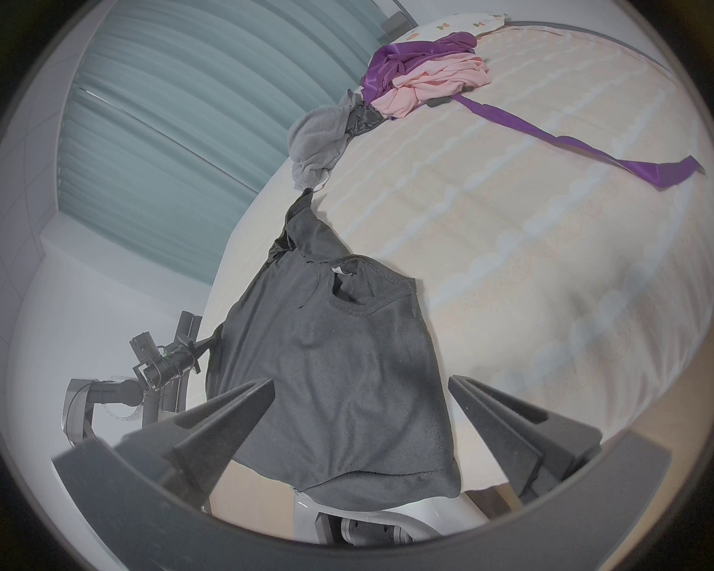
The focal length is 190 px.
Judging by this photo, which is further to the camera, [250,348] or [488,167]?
[250,348]

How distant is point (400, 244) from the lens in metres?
0.185

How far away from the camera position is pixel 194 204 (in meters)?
1.395

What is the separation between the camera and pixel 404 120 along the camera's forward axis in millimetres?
287

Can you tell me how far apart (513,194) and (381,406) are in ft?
0.660

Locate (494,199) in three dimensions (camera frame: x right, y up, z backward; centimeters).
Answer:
(11.7, 7.3, -13.3)

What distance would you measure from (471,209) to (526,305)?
0.093m

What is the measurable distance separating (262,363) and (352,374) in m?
0.189

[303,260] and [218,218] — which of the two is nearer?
[303,260]

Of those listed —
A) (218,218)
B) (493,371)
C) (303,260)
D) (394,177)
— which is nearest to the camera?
(493,371)

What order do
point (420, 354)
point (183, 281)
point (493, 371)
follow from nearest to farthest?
point (493, 371) → point (420, 354) → point (183, 281)

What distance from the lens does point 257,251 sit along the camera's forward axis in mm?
529

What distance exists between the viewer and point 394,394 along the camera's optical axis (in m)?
0.130

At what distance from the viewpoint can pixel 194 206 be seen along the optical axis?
55.42 inches

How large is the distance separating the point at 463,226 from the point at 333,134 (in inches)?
16.10

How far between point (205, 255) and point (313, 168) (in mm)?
2275

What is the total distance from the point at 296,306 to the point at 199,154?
178.6 cm

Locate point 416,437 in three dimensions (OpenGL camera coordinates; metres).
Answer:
(0.041, -0.102, -0.106)

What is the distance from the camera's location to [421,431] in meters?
0.106

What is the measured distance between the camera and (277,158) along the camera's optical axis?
1.310 m

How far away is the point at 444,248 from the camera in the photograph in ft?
0.496

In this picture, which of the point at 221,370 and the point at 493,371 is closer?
the point at 493,371

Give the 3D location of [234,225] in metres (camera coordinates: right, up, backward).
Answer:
(-1.226, 0.605, -1.703)
